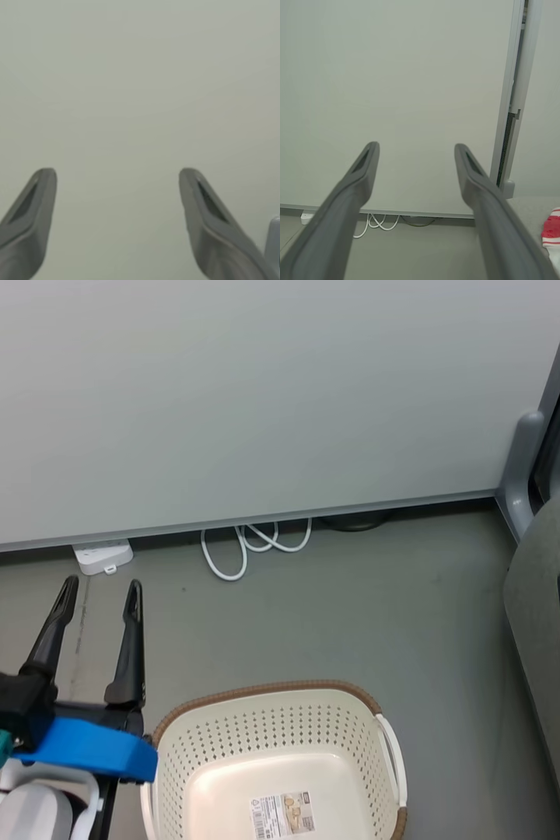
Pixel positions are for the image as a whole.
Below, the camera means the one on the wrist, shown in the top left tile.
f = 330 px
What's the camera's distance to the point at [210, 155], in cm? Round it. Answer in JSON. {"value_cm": 71}
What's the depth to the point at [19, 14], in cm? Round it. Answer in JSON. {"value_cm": 53}
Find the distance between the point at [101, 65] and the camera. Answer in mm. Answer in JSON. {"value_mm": 590}
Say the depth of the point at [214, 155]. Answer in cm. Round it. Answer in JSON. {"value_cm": 71}
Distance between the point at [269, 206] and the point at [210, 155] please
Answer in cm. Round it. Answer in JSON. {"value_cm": 23}
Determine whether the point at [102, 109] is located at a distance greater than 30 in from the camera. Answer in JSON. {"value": false}
